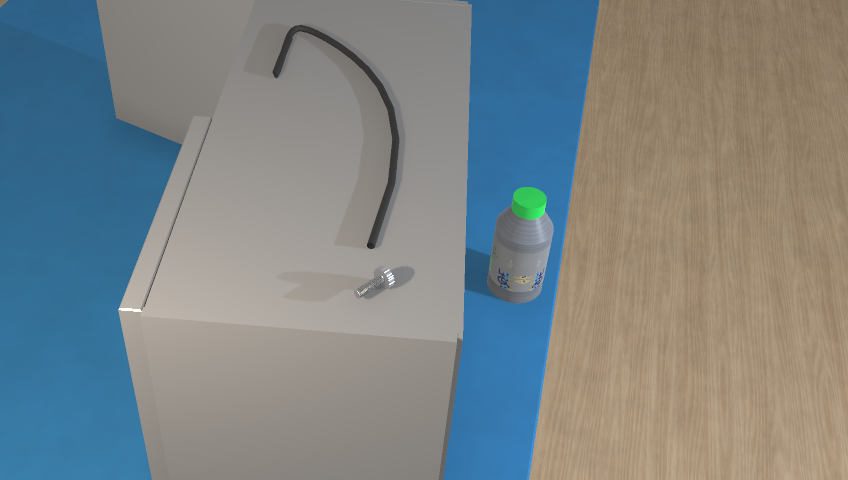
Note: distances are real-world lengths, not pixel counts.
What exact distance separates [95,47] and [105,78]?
7.2 centimetres

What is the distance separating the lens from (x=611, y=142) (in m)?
2.569

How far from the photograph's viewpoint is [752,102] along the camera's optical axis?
2757 mm

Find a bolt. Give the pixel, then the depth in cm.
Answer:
(379, 280), 61.2 cm

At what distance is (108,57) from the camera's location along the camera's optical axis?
1.052 metres

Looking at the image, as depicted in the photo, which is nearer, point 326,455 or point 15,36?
point 326,455

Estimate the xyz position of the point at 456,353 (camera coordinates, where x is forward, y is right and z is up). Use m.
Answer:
(0.602, 0.020, -0.069)

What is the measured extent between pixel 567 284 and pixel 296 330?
1622mm

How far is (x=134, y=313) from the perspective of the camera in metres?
0.594

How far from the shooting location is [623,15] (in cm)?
307.5

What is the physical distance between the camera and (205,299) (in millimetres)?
602

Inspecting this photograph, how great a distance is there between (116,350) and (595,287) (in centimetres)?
145.2

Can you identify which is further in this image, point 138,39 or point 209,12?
point 138,39

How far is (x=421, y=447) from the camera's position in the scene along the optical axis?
2.167 feet

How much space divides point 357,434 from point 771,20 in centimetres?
283.2

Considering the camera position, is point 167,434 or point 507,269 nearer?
point 167,434

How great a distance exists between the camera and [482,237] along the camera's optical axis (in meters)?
1.003

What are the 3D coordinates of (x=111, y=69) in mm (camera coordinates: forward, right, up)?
(1061, -334, 182)
